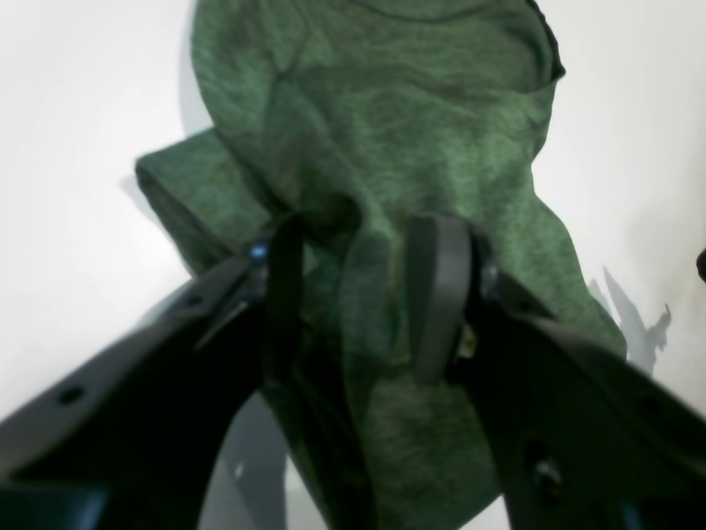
Depth-wise, of the surface at x=14, y=146 and the surface at x=155, y=363, the nearer is the surface at x=155, y=363.
From the surface at x=4, y=383 to the surface at x=301, y=134 it is 11 centimetres.
Looking through the camera, the surface at x=4, y=383 is about 11 centimetres away.
The surface at x=301, y=134 sits 14 centimetres from the camera.
From the viewpoint of this photo, the surface at x=90, y=102 is 13 centimetres away.
The distance from the camera to the surface at x=345, y=145 comes out to 14 centimetres.
